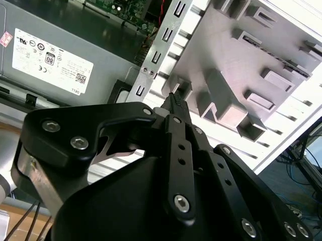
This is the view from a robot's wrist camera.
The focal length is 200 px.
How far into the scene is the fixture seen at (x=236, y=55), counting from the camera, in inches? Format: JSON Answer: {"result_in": 13.3}
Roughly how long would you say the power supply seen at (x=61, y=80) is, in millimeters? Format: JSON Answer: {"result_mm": 77}
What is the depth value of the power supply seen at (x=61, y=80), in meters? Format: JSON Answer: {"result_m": 0.212}
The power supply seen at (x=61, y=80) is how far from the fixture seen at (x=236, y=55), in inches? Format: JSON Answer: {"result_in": 10.9}
